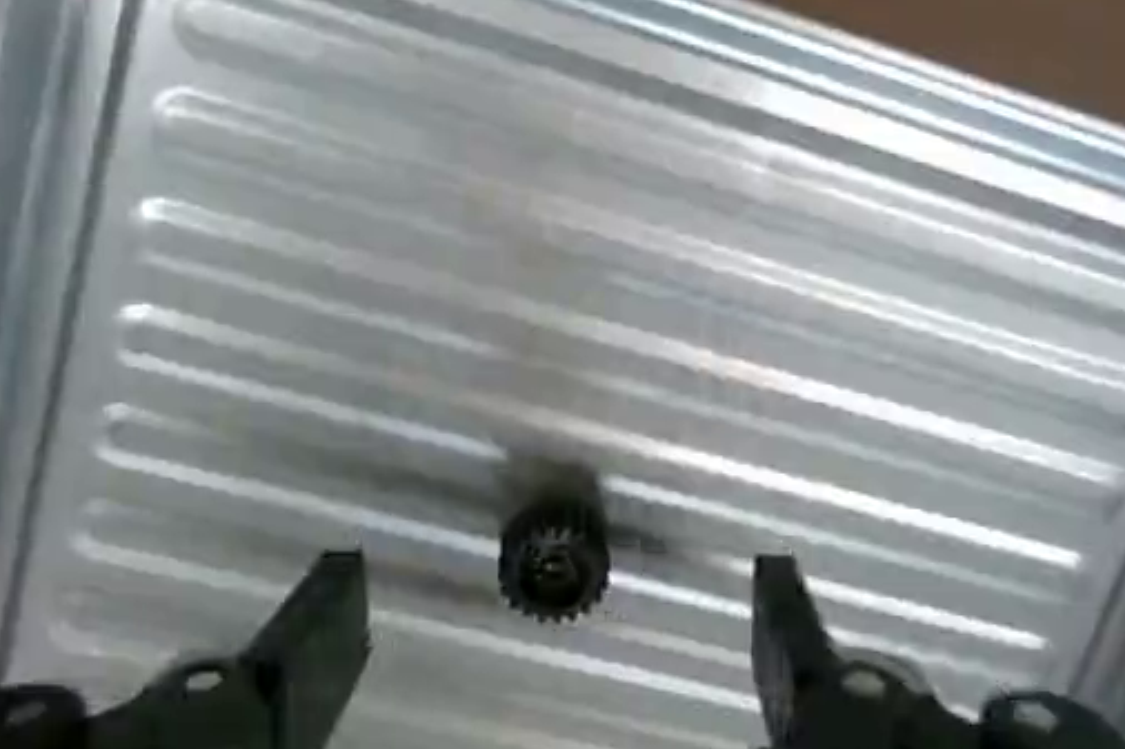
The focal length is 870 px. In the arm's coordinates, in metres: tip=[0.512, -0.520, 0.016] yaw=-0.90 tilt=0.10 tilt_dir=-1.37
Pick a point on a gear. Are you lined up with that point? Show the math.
Gear: pixel (552, 567)
Where the gripper would land: (562, 569)
Offset right in the image ~ -0.002 m
Offset up in the image ~ 0.000 m
Image right, in the arm's axes = (cos(yaw), sin(yaw)) = (cos(-0.90), sin(-0.90)) = (0.622, -0.783)
Image up, in the arm's axes = (-sin(yaw), cos(yaw)) = (0.783, 0.622)
Move = offset right * image right + offset up * image up = -0.002 * (0.622, -0.783) + 0.000 * (0.783, 0.622) = (-0.001, 0.002) m
Target = tip + move = (0.512, -0.520) + (-0.001, 0.002) = (0.511, -0.518) m
Distance to move = sqrt((-0.001)**2 + 0.002**2) = 0.002 m
Lined up (within 0.02 m)? 0.002 < 0.02, so yes
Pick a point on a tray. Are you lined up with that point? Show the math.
Tray: pixel (365, 201)
Where the gripper would land: (562, 569)
Offset right in the image ~ -0.035 m
Offset up in the image ~ 0.069 m
Image right, in the arm's axes = (cos(yaw), sin(yaw)) = (cos(-0.90), sin(-0.90)) = (0.622, -0.783)
Image up, in the arm's axes = (-sin(yaw), cos(yaw)) = (0.783, 0.622)
Move = offset right * image right + offset up * image up = -0.035 * (0.622, -0.783) + 0.069 * (0.783, 0.622) = (0.032, 0.070) m
Target = tip + move = (0.512, -0.520) + (0.032, 0.070) = (0.544, -0.450) m
Distance to move = sqrt(0.032**2 + 0.070**2) = 0.077 m
Lined up (within 0.02 m)? 0.077 >= 0.02, so no
